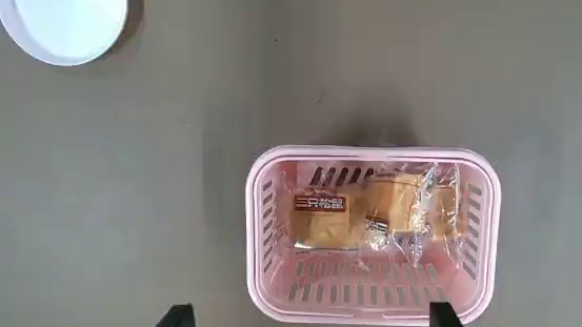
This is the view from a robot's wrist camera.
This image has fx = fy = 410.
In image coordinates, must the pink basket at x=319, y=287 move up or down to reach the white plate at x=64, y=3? up
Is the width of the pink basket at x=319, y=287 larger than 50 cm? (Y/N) N
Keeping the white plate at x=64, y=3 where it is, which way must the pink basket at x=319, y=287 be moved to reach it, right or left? left
